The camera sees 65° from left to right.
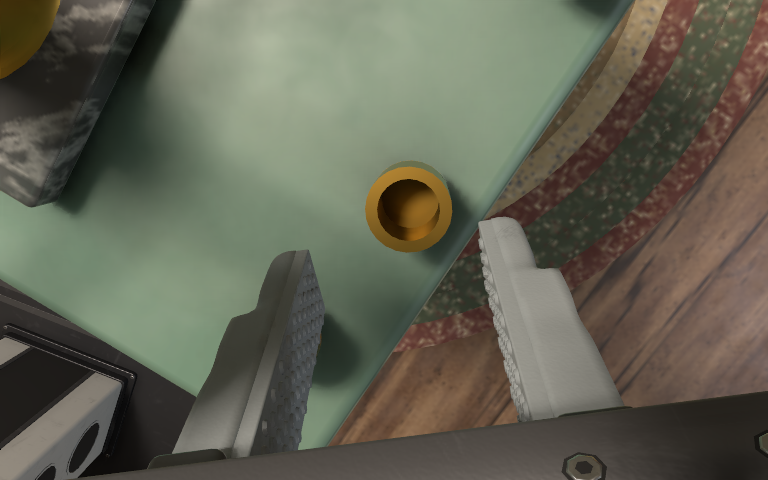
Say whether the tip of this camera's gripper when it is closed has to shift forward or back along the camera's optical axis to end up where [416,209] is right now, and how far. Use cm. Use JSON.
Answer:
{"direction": "forward", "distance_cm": 5.9}

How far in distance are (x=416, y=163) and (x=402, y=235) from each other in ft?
0.084

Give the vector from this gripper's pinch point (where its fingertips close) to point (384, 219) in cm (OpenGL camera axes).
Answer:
(-0.4, 1.4, -5.0)

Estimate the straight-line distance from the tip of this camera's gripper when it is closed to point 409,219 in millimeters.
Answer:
62

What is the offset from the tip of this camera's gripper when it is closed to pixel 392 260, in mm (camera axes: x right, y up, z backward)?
(-1, -1, -80)

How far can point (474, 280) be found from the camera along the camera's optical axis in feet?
3.502

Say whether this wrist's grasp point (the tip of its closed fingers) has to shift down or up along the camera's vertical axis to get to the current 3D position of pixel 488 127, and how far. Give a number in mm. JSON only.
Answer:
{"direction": "up", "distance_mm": 50}

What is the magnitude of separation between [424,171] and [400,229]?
0.029 metres

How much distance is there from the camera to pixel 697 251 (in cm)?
103.1

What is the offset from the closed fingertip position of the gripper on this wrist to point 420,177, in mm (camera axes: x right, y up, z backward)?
(8, 28, -34)

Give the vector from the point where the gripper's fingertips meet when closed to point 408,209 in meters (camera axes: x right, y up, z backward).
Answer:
(0.005, 0.018, -0.059)

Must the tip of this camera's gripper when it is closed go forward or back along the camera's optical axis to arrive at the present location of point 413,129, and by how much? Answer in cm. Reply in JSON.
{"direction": "forward", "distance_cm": 6.8}

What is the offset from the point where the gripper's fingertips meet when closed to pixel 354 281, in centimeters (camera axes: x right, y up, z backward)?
(-1.6, -1.0, -8.3)

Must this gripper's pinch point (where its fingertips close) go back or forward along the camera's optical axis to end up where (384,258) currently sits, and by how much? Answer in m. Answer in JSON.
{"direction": "forward", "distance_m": 0.080}

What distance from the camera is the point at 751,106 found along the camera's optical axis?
3.195ft

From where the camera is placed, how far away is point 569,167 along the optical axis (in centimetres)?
101.1

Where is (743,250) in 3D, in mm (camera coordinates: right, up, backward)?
(608, -18, -1025)

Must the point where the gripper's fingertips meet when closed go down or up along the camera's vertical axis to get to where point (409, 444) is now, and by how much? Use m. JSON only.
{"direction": "down", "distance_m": 0.018}

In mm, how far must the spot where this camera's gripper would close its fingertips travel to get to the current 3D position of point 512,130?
93

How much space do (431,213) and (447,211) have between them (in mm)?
23
